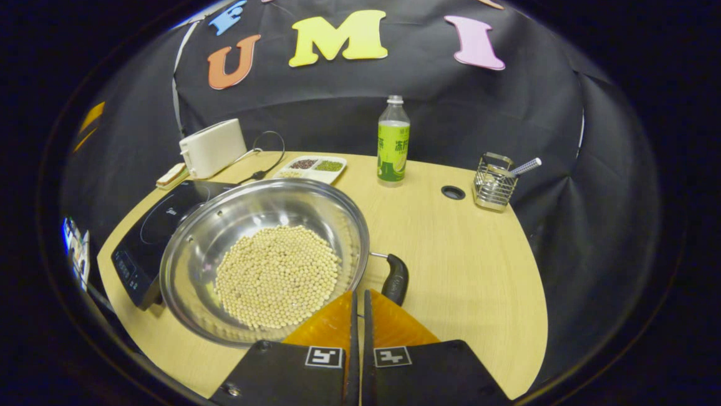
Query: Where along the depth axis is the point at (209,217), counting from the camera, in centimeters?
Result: 25.4 centimeters
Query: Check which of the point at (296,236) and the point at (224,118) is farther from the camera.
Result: the point at (224,118)
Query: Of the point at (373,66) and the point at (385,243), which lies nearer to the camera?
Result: the point at (385,243)
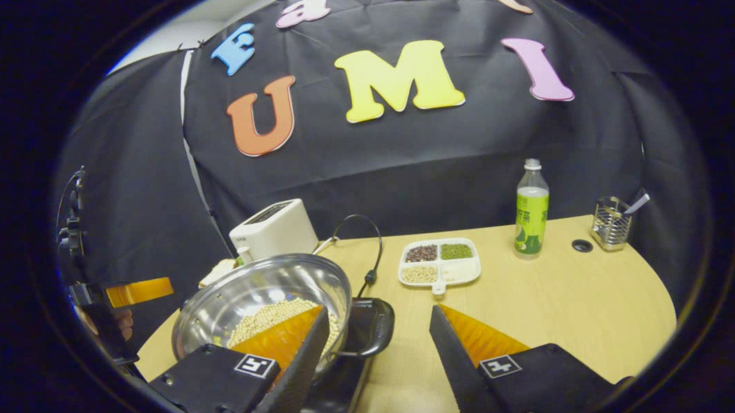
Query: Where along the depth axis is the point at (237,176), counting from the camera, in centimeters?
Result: 73.1 centimeters
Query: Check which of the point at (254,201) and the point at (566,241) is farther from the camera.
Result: the point at (254,201)
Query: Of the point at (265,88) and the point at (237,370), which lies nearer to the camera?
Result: the point at (237,370)
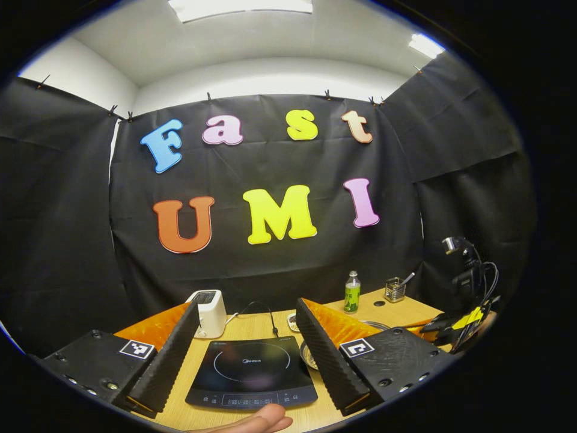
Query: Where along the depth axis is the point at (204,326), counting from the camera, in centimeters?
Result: 49.8 centimeters
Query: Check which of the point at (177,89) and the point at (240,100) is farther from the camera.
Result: the point at (177,89)
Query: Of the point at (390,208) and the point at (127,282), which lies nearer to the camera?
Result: the point at (127,282)
